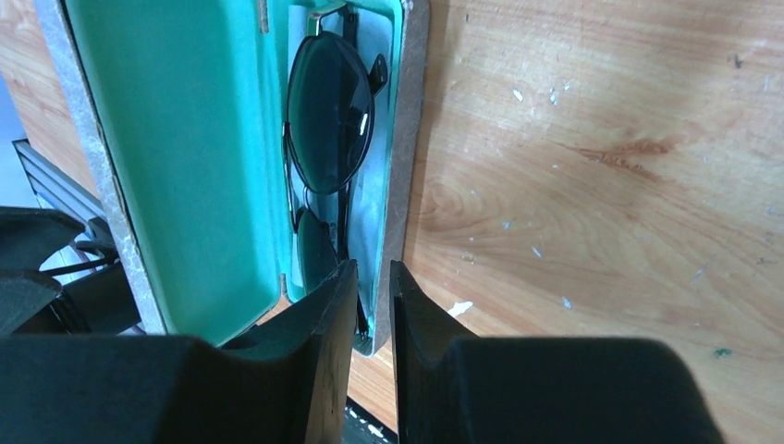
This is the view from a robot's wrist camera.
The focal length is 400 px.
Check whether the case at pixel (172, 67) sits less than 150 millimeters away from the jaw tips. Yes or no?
yes
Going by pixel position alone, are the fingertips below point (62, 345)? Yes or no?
no
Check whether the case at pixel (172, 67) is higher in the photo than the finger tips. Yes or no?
yes
